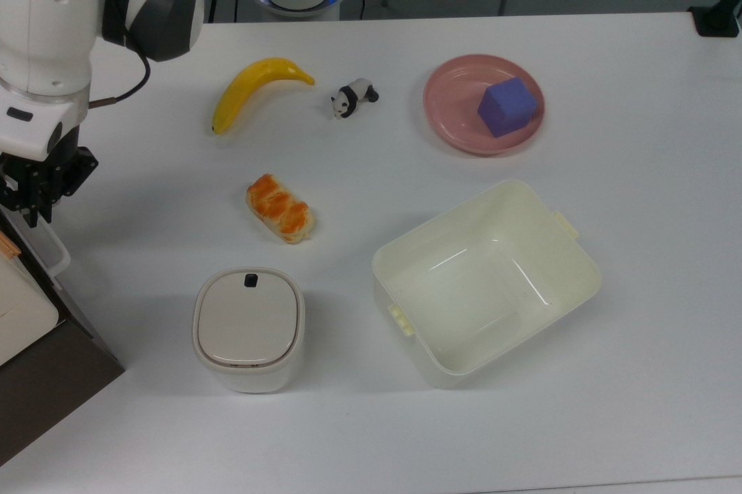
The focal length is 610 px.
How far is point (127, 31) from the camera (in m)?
0.607
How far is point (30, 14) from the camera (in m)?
0.507
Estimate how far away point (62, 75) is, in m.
0.563
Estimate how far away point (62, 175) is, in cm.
70.1
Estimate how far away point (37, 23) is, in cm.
51.3
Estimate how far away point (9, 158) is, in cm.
64.0
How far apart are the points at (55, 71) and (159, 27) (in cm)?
10.8
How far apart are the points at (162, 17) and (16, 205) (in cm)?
28.1
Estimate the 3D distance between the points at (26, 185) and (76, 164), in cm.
6.1
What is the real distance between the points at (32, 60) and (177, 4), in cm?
14.5
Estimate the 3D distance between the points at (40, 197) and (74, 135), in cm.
14.2
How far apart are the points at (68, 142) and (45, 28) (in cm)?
14.8
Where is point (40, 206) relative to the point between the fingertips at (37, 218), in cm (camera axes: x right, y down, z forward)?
0.4, -1.4, -0.1
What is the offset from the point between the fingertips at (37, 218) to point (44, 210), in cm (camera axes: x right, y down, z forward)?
1.2, -1.0, -0.8
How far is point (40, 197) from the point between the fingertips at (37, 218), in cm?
3.1
